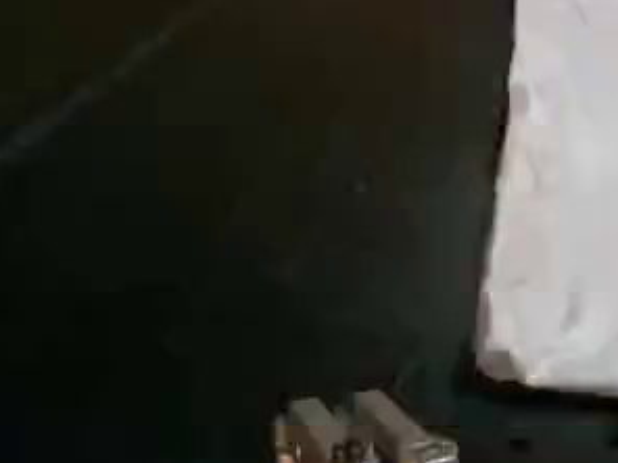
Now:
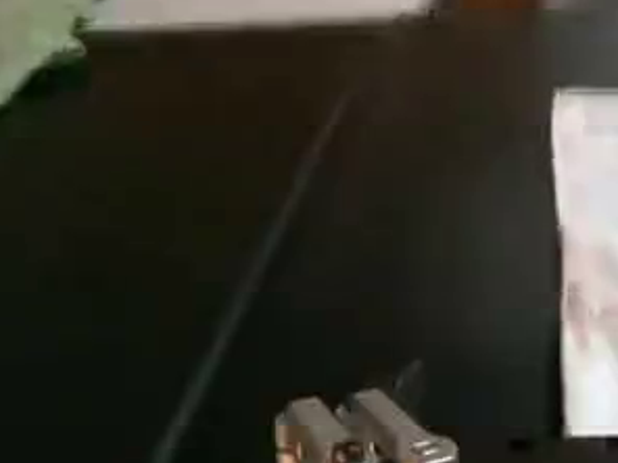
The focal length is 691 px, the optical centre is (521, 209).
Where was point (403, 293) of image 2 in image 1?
[218, 201]
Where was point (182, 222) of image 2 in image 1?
out of view
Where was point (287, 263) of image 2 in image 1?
[82, 131]
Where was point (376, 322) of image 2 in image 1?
[169, 225]
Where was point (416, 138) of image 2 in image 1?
[303, 44]
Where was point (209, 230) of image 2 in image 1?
out of view
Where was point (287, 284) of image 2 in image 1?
[70, 154]
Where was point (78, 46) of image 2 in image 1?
out of view
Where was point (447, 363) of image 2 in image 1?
[241, 296]
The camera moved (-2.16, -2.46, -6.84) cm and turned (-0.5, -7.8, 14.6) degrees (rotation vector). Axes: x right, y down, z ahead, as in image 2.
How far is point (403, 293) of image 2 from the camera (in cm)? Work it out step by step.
Same point in image 1: (218, 201)
Lens distortion: small
With the camera's turn undone = (218, 201) rotated by (0.5, 7.8, -14.6) degrees = (330, 257)
Disparity in x = 330 - 403 = -73 px
Pixels from centre = 330 - 521 = -191 px
Depth = (focal length · move right - pixels from centre · move ahead) / disparity = (691 · (-2.16) - (-191) · (-6.84)) / (-73) = (-1492.56 - 1306.44) / (-73) = -2799 / (-73) = 38.3 cm
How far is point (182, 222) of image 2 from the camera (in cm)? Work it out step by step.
Same point in image 1: out of view, so can't triangulate
Depth ≈ 44.6 cm
